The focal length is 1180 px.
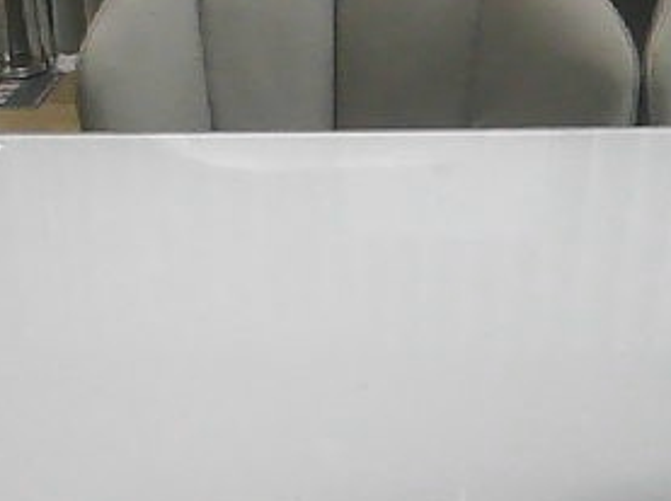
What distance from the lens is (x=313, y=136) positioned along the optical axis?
85.7 centimetres

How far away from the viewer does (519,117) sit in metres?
1.093

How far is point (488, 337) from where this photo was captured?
1.853 feet

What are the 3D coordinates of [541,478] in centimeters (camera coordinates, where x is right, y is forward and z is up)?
(7.8, 45.2, -8.6)

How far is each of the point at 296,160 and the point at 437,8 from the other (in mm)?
370

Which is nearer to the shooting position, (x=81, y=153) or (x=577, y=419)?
(x=577, y=419)

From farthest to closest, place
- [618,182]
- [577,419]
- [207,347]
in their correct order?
[618,182] → [207,347] → [577,419]

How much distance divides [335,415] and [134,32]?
2.052 ft

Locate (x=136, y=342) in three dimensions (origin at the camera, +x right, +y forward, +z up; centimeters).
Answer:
(-9.5, 55.9, -4.4)

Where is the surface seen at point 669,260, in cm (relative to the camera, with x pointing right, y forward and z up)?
(17.8, 65.2, -0.6)

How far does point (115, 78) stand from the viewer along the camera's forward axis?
1023 millimetres

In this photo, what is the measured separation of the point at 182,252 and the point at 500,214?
0.192m

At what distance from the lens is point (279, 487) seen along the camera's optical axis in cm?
44.6

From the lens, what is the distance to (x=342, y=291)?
2.012ft

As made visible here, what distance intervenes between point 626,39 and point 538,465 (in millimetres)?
669

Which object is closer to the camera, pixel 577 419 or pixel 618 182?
pixel 577 419

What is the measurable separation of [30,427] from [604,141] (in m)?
0.500

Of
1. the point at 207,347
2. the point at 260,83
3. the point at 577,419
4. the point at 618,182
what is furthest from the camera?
the point at 260,83

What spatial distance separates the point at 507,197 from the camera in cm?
74.2

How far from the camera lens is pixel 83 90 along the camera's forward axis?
1.022 m

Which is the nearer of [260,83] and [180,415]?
[180,415]

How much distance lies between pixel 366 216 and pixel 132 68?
15.82 inches

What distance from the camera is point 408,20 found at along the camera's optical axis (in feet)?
3.694
